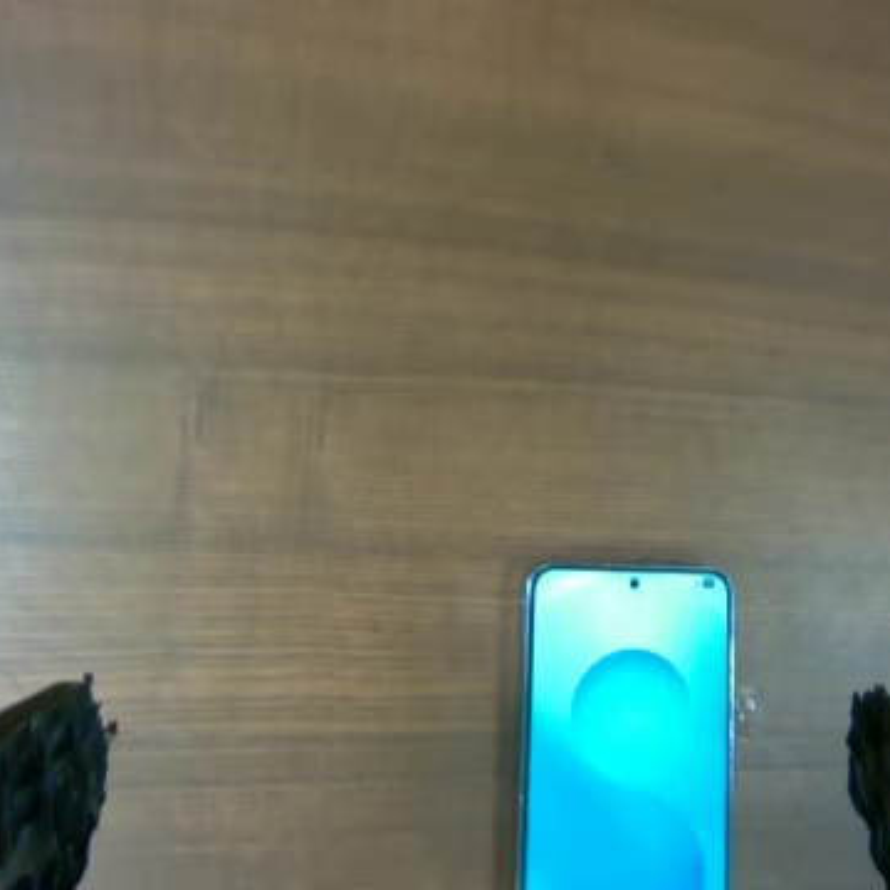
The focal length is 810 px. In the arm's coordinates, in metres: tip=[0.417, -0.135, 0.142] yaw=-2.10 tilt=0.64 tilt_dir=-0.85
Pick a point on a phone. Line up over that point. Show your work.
Phone: pixel (626, 765)
Where the gripper would land: (373, 629)
Error right in the picture: about 0.079 m
Error up in the picture: about -0.042 m
Picture right, in the arm's axes = (cos(yaw), sin(yaw)) = (cos(-2.10), sin(-2.10)) = (-0.505, -0.863)
Picture up, in the arm's axes = (-sin(yaw), cos(yaw)) = (0.863, -0.505)
Move = error right * picture right + error up * picture up = 0.079 * (-0.505, -0.863) + (-0.042) * (0.863, -0.505) = (-0.076, -0.047) m
Goal = tip + move = (0.417, -0.135) + (-0.076, -0.047) = (0.341, -0.182) m
Length of the move = sqrt((-0.076)^2 + (-0.047)^2) = 0.089 m
Lined up to begin with (within 0.02 m)? 0.089 >= 0.02, so no
